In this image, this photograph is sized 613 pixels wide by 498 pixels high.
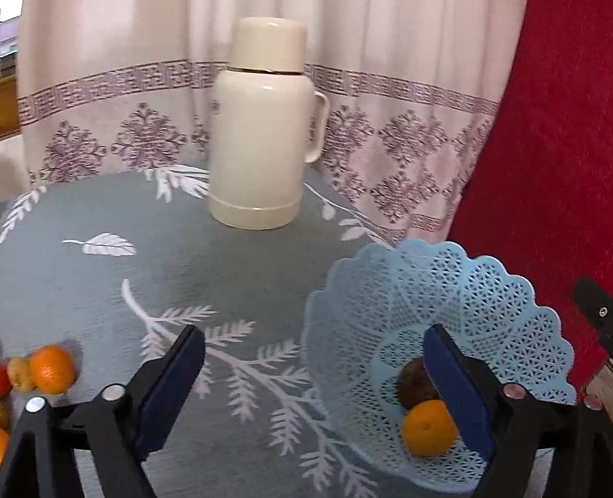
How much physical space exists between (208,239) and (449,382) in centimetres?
30.2

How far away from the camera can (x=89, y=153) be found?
44.3 cm

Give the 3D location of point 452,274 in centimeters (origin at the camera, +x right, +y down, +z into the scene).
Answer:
(13.8, 2.5, 27.0)

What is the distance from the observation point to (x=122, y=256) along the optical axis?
0.287 meters

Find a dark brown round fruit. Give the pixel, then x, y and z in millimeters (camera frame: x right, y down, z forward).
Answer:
[415, 384], at (73, 92, 185)

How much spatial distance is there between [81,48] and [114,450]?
1.892ft

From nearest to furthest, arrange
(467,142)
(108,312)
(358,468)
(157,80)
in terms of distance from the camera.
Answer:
(358,468), (108,312), (157,80), (467,142)

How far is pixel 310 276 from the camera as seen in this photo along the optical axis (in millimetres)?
306

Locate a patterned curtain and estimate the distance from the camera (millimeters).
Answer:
(365, 18), 451 millimeters

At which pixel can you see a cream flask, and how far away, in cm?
(265, 129), 30.9 cm

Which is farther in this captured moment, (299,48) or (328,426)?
(299,48)

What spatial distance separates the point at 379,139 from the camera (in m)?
0.719

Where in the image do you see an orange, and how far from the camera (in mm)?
(428,430), 143 mm

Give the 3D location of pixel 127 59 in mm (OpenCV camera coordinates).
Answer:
(-302, -316, 381)

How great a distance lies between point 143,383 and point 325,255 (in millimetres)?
273

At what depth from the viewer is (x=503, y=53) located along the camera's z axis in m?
0.706

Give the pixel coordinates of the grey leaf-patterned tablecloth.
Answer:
(224, 279)

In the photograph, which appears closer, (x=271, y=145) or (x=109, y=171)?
(x=271, y=145)

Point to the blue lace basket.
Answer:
(490, 299)

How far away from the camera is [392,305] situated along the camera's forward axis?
266 mm

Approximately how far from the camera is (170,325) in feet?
0.762

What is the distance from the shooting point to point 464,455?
149mm

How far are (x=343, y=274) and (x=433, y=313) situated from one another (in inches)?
3.97
